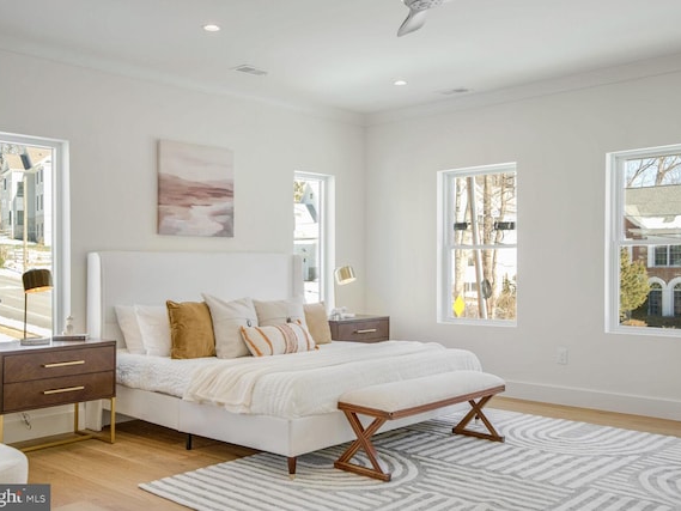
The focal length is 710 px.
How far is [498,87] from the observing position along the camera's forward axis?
6.05m

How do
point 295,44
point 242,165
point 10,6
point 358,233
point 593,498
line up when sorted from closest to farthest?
point 593,498, point 10,6, point 295,44, point 242,165, point 358,233

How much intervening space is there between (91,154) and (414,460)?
309cm

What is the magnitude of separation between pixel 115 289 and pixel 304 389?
1.94 m

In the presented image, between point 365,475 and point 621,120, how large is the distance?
137 inches

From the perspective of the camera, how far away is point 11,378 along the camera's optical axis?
13.4 ft

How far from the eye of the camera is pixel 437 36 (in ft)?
15.2

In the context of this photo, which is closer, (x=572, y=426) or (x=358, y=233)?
(x=572, y=426)

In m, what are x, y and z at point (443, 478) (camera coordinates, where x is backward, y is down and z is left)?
(-3.75, 1.19, -0.55)

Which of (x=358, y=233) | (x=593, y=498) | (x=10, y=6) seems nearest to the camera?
(x=593, y=498)

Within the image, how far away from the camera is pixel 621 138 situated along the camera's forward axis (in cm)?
547

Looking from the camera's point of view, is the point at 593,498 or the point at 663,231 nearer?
the point at 593,498

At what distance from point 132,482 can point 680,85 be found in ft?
15.0

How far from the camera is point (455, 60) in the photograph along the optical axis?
205 inches

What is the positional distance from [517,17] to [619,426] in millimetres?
2883

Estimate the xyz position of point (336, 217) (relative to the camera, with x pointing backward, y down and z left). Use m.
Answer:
(-6.95, -0.38, 0.03)

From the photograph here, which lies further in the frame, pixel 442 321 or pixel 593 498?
pixel 442 321

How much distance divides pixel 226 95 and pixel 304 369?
2.86 meters

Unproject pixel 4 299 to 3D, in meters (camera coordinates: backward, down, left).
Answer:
(-4.71, 0.29, 2.23)

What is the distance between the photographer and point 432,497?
3443 mm

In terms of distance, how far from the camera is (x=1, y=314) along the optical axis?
15.4 feet

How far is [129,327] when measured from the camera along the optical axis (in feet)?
16.3

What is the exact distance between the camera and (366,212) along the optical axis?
285 inches
